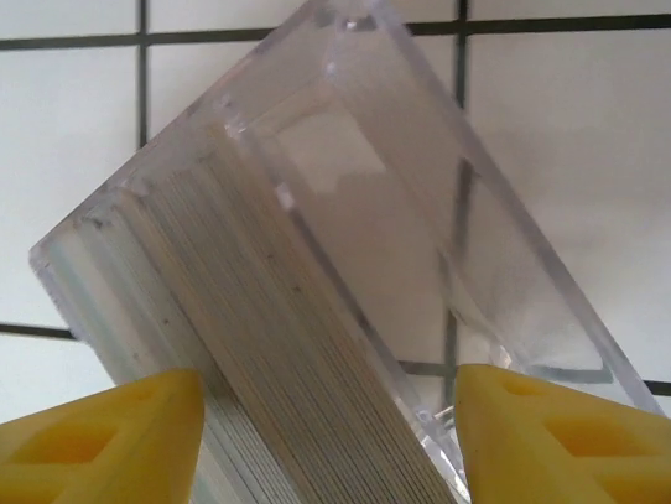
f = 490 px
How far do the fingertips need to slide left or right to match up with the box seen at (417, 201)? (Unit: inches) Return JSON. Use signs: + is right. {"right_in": 1.1}
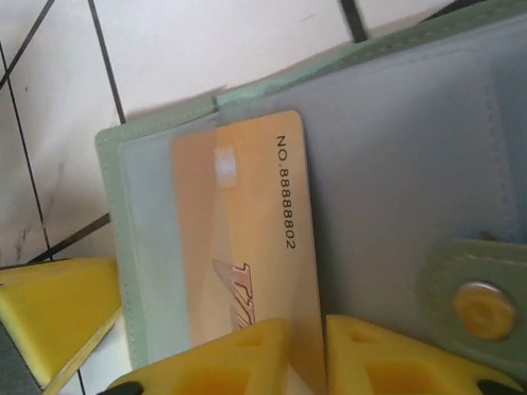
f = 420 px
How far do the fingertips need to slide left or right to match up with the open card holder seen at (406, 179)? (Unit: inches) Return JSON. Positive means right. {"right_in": 0.7}
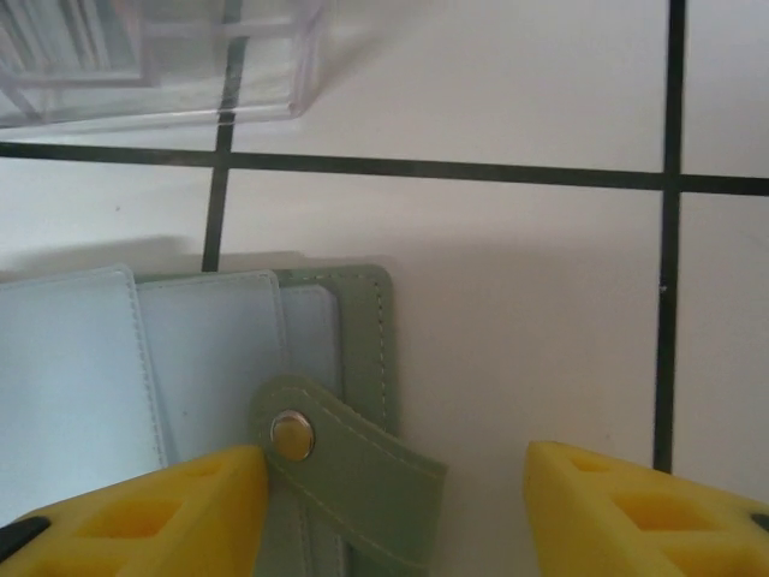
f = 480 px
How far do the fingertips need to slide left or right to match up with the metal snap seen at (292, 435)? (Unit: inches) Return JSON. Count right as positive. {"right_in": -0.8}
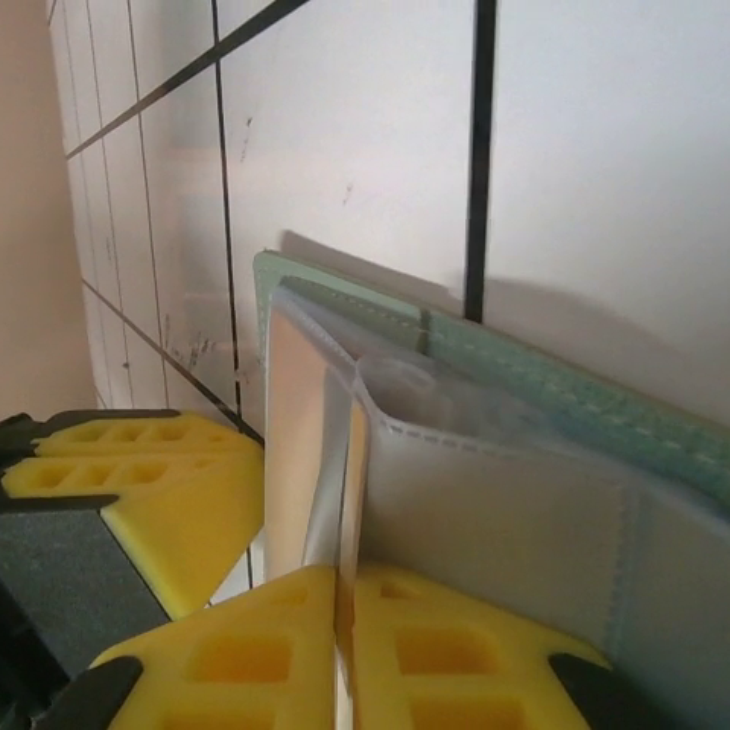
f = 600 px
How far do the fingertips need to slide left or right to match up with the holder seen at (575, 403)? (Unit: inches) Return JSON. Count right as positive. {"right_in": 1.0}
